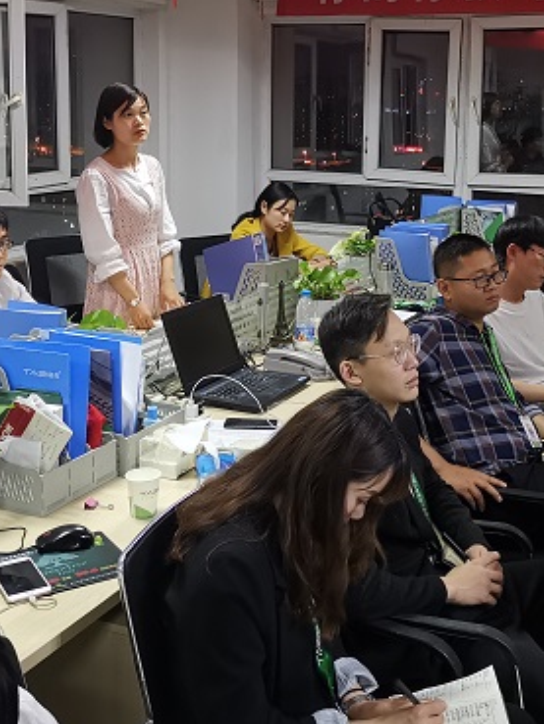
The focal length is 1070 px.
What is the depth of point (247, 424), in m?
2.763
